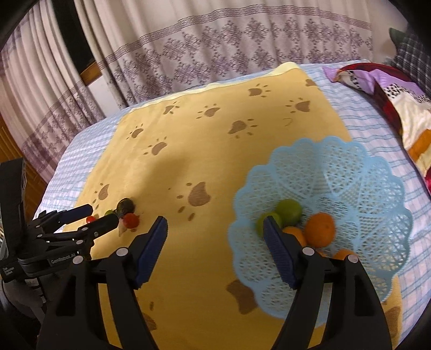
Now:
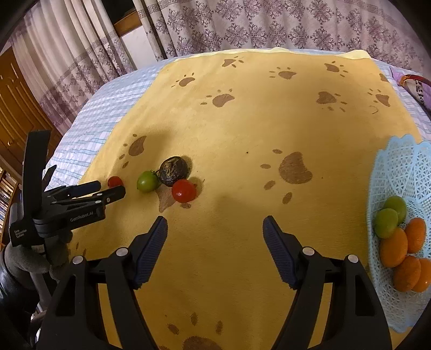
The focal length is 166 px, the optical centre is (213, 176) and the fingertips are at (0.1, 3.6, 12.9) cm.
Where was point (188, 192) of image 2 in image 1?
[134, 221]
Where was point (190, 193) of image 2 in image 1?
[136, 222]
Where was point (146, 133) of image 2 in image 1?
[109, 182]
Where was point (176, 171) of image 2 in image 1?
[125, 208]
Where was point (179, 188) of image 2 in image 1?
[128, 219]
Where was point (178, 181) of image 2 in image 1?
[127, 214]
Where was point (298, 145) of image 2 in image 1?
[205, 175]
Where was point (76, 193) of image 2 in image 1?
[66, 219]
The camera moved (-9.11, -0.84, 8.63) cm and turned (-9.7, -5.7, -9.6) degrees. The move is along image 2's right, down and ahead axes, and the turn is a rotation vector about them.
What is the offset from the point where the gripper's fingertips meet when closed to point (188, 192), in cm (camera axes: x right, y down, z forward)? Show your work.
Same point in image 1: (134, 221)
Lens distortion: too large to triangulate
Estimated depth ~ 18.4 cm
Right of the camera = (x - centre x) * depth / focal length = (188 - 213) * 18.4 / 166 = -2.8 cm
Down from the camera = (y - centre y) * depth / focal length = (192 - 176) * 18.4 / 166 = 1.8 cm
Offset = (right, down, depth) - fingertips = (-2.8, 1.8, 18.4) - (0.1, 3.6, 12.9) = (-2.9, -1.8, 5.5) cm
Is that point where the fingertips would close? no
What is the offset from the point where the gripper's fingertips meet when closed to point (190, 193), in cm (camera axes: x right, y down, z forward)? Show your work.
Same point in image 1: (136, 222)
Lens distortion: too large to triangulate
Estimated depth ~ 18.4 cm
Right of the camera = (x - centre x) * depth / focal length = (190 - 213) * 18.4 / 166 = -2.5 cm
Down from the camera = (y - centre y) * depth / focal length = (193 - 176) * 18.4 / 166 = 1.9 cm
Offset = (right, down, depth) - fingertips = (-2.5, 1.9, 18.4) - (0.1, 3.6, 12.9) = (-2.6, -1.7, 5.5) cm
Is that point where the fingertips would close? no
